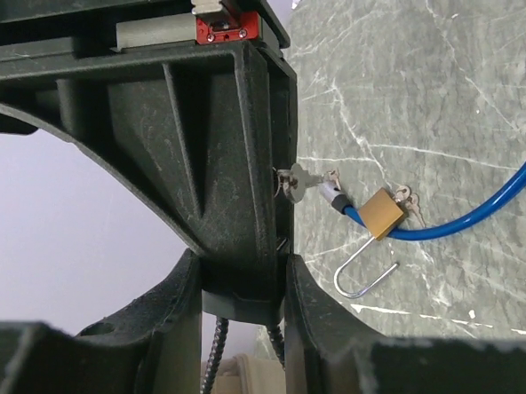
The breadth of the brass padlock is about 46 millimetres.
